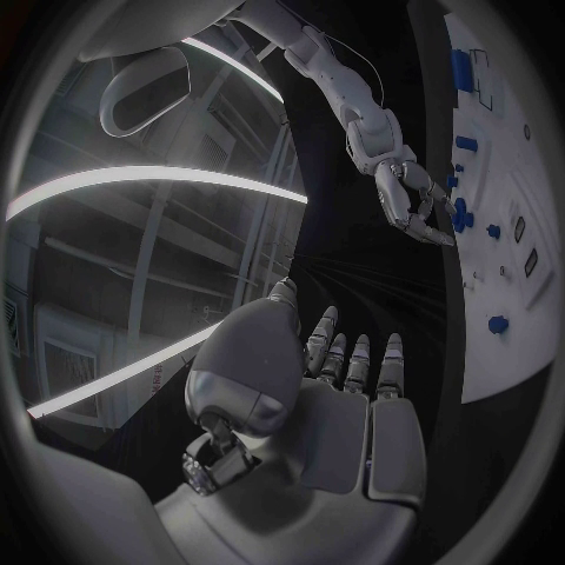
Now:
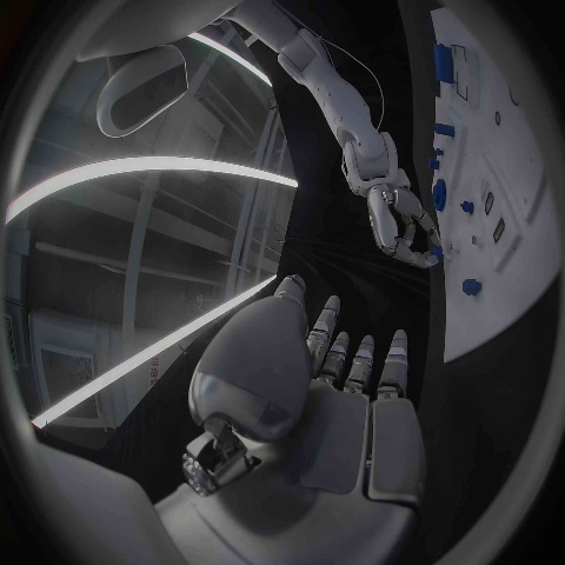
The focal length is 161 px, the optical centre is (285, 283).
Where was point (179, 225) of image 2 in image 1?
[189, 235]
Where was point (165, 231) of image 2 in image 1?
[174, 240]
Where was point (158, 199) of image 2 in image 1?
[169, 208]
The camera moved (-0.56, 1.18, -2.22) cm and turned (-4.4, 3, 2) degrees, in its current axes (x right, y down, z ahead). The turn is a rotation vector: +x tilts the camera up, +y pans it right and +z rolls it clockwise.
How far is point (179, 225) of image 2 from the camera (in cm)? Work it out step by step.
Same point in image 1: (189, 235)
Lens distortion: too large to triangulate
Depth ≈ 188.0 cm
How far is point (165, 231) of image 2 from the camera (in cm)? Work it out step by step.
Same point in image 1: (174, 240)
Lens distortion: too large to triangulate
Depth ≈ 172.5 cm
